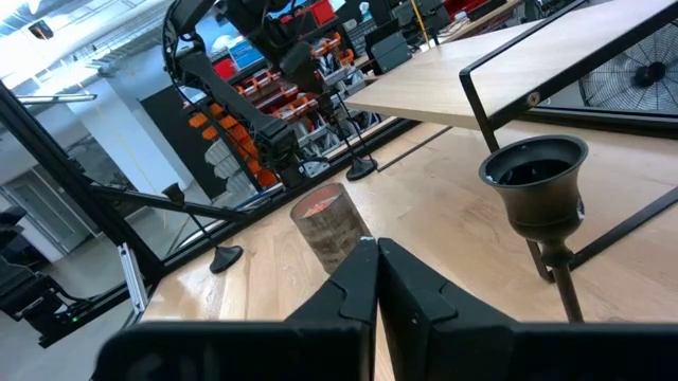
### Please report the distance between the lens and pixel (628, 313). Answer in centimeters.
Looks like 22.2 cm.

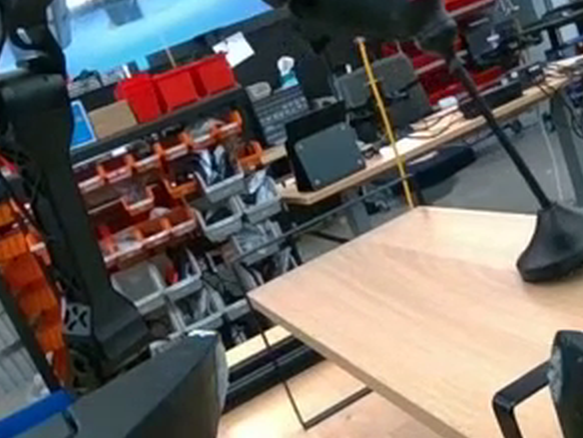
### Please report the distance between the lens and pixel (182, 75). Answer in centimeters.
Looks like 232.8 cm.

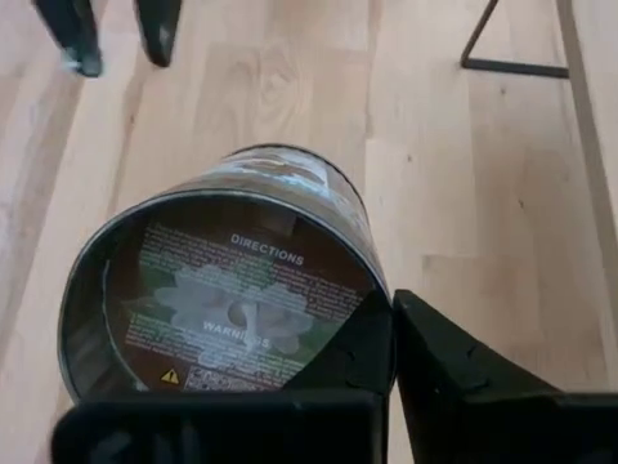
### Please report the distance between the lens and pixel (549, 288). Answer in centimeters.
Looks like 31.1 cm.

